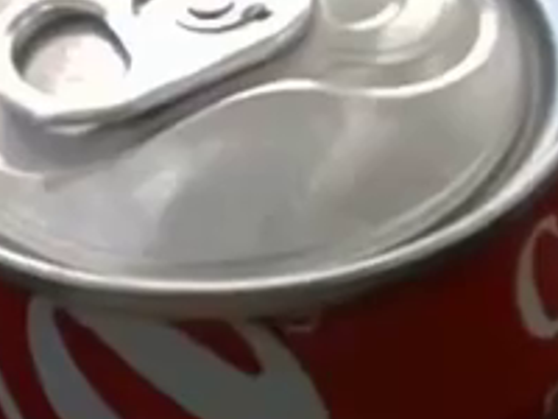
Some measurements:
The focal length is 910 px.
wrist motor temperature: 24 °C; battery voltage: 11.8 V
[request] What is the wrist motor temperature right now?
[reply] 24 °C
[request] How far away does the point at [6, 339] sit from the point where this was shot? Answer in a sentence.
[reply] Measured from the camera, the point at [6, 339] is 7.3 cm away.
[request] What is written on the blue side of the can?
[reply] The side of the can is red, not blue, and only parts of some pale letters can be seen on it.
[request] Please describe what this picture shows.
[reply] This is a close-up, slightly blurry view of the top of a red drink can with pale lettering on its side. The silver metal lid fills most of the picture, and its pull tab is at the upper left. The can appears to be unopened.
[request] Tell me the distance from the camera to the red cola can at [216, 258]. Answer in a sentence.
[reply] The red cola can at [216, 258] appears at a camera distance of 7.2 cm.
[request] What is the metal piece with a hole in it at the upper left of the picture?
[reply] A pull tab
